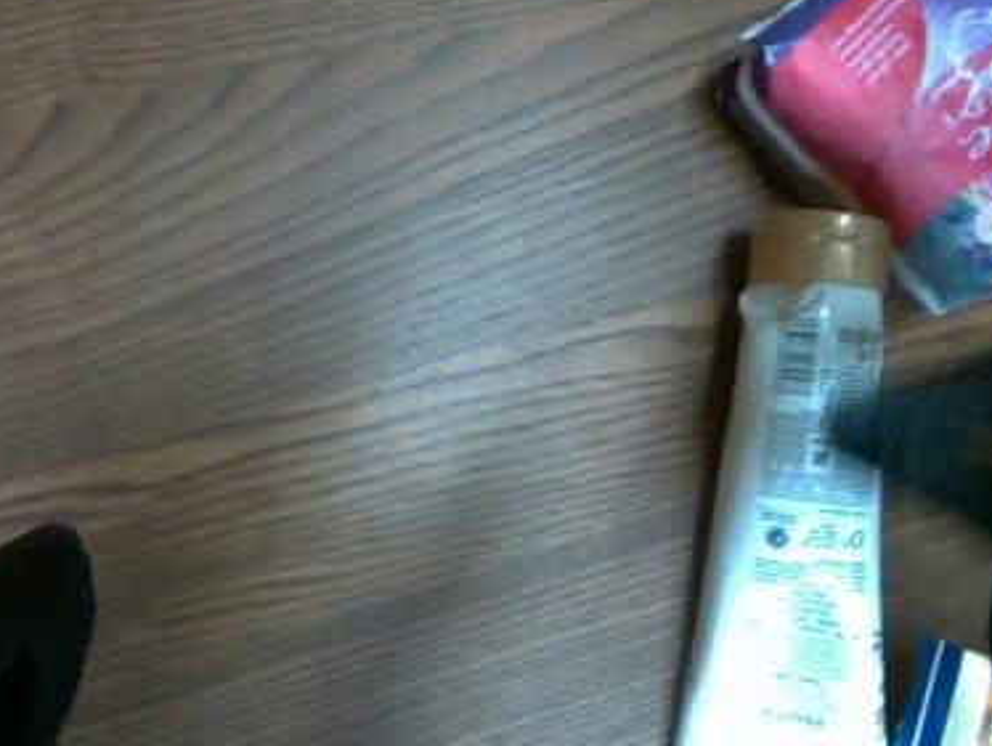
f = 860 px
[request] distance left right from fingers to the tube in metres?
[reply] right: 0.086 m
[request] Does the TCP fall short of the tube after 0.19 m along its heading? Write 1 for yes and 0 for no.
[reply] 0
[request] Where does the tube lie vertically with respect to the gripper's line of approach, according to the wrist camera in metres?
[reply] down: 0.173 m
